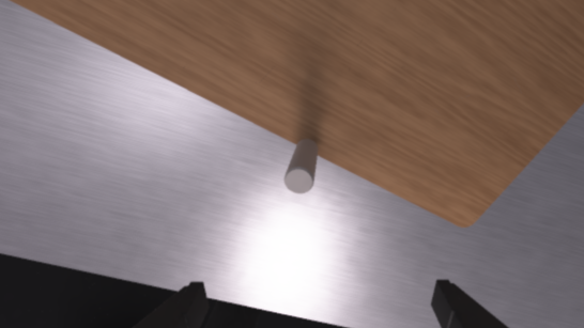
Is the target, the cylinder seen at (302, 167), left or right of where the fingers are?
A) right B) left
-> B) left
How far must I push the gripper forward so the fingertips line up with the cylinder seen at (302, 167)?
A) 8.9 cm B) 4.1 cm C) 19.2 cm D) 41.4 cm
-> A) 8.9 cm
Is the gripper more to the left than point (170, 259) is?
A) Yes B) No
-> B) No
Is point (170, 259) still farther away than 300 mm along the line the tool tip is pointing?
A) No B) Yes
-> A) No
